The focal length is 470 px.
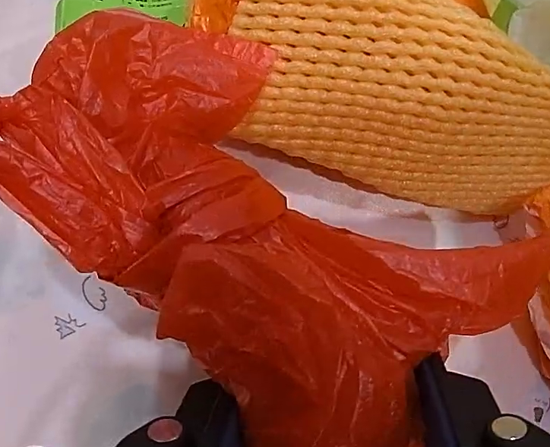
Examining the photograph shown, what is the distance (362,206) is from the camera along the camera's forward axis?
17.4 cm

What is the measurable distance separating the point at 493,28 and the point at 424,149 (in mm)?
46

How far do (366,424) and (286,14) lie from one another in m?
0.107

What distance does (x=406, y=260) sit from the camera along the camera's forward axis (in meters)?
0.103

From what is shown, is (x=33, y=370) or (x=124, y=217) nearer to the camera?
(x=124, y=217)

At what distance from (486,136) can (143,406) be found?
0.141 m

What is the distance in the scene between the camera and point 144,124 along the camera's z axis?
115mm

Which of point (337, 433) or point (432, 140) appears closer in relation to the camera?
point (337, 433)

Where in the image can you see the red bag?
[213, 212]

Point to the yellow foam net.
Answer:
(403, 99)

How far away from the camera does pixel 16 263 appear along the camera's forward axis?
152 millimetres

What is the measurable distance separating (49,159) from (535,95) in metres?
0.145

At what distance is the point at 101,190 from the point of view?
10.8 centimetres

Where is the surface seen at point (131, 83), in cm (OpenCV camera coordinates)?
(-3.9, -3.7, 11.7)

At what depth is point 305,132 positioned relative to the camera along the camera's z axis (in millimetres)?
143

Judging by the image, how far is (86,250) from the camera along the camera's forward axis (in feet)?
0.349

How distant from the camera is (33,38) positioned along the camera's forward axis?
20.4 centimetres

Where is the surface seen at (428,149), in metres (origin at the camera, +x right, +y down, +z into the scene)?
(0.050, -0.024, 0.145)

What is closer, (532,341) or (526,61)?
(526,61)
